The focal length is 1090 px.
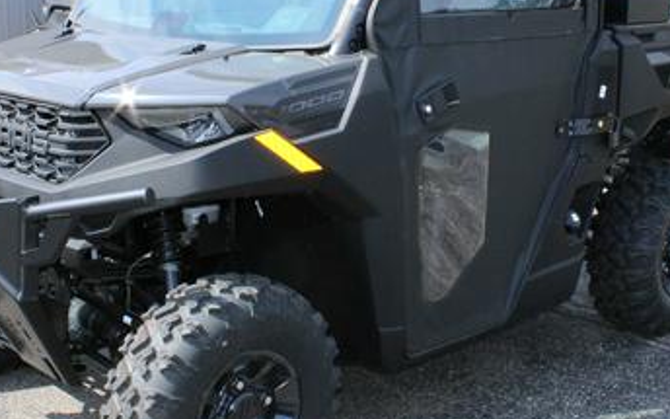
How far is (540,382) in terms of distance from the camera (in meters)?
4.20

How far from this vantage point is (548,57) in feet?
12.2

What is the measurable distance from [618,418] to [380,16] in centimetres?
176

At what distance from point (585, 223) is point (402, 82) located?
1.25m

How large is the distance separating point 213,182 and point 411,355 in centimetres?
96

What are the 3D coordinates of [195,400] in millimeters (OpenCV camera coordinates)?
(-368, 503, 2903)

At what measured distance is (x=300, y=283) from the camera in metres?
3.50

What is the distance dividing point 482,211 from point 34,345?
1461mm

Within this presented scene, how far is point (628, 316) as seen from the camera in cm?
450

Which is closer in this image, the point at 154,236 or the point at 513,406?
the point at 154,236

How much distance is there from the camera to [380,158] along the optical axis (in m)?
3.14

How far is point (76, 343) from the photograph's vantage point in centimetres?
352

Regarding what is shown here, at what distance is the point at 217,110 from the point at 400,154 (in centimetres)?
62

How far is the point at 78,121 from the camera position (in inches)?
118

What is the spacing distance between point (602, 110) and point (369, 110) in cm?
126

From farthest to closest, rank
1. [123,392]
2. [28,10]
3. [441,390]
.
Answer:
[28,10], [441,390], [123,392]

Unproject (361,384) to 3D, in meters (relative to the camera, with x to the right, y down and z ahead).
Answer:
(0.10, 0.66, 4.14)

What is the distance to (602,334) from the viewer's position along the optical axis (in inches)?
185

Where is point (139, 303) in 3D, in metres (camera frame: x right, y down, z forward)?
(-0.62, 0.29, 3.46)

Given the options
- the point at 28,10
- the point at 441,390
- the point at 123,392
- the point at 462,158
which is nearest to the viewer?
the point at 123,392

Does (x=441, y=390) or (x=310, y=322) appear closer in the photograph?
(x=310, y=322)

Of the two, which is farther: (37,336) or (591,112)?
(591,112)

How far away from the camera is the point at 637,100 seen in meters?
4.15
